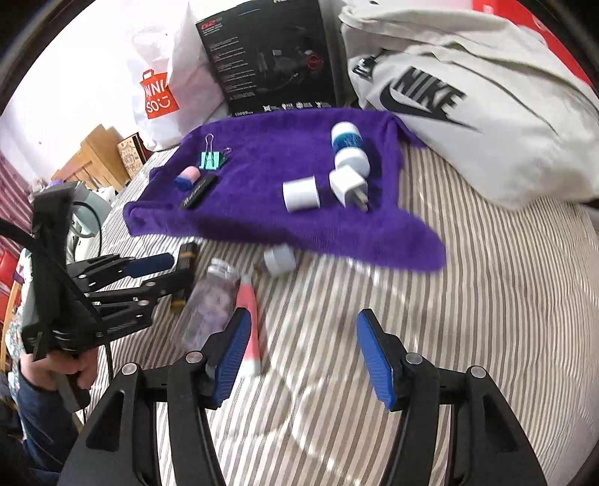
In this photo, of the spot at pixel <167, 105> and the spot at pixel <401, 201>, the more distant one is the spot at pixel <167, 105>.
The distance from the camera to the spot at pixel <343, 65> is 27.5 centimeters.
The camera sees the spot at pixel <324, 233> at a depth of 17.5 centimeters.
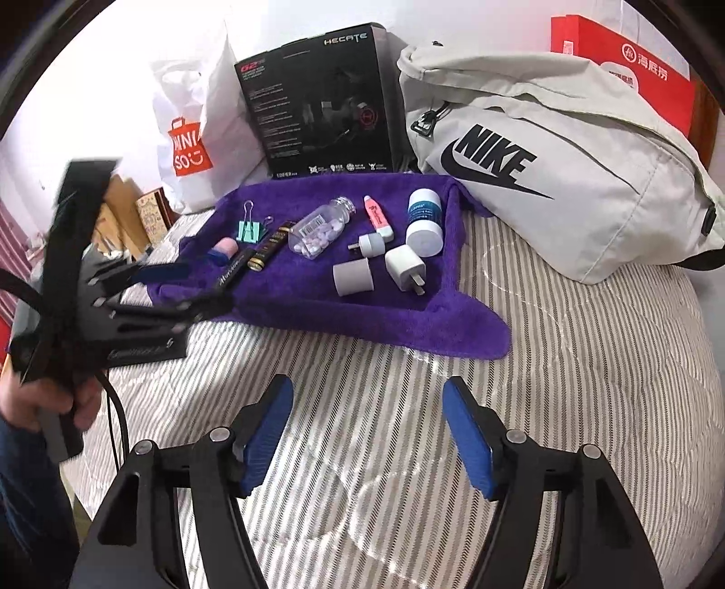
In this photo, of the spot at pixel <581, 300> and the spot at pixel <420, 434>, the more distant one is the spot at pixel <581, 300>.
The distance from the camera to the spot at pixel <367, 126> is 32.4 centimeters.
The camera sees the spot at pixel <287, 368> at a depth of 22.5 centimeters.
